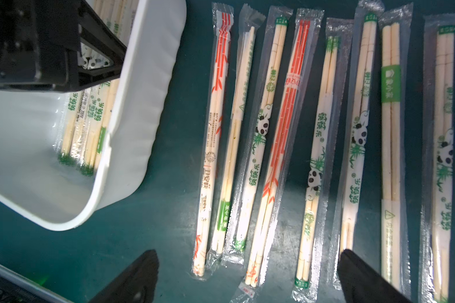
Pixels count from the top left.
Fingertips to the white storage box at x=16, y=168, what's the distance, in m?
The gap from the gripper tips to the white storage box at x=16, y=168 is around 0.270 meters.
